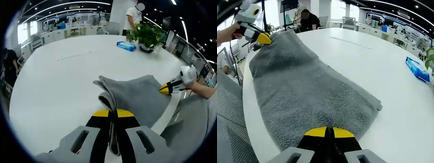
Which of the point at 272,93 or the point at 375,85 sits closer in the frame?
the point at 272,93

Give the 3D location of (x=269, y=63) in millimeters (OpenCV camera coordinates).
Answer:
(-146, -49, 193)

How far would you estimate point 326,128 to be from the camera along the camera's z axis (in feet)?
0.322

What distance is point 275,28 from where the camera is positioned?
221.6 centimetres

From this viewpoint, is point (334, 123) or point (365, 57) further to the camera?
point (365, 57)

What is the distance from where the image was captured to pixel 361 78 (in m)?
0.214

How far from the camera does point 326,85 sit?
16.7cm

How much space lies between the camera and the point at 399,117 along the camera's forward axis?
12.1 centimetres

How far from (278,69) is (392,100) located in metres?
0.283

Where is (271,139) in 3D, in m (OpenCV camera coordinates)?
(-0.088, 0.092, 0.099)

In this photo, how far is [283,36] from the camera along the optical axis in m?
0.215

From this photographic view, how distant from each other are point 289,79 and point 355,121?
0.498 ft

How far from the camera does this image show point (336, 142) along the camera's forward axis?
6.9 centimetres

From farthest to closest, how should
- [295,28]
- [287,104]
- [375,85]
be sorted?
1. [295,28]
2. [375,85]
3. [287,104]

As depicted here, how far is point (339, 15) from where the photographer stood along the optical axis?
168.58 inches

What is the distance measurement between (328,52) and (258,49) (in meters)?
0.607

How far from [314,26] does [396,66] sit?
209.0 centimetres

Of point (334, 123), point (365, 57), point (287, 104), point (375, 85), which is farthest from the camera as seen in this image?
point (365, 57)

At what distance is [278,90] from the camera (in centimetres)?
15.5

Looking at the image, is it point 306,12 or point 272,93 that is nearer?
point 272,93

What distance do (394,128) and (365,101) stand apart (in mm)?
82

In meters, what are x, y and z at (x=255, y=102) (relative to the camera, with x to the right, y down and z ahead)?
(-0.165, 0.047, 0.155)

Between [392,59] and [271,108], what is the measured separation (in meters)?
0.501
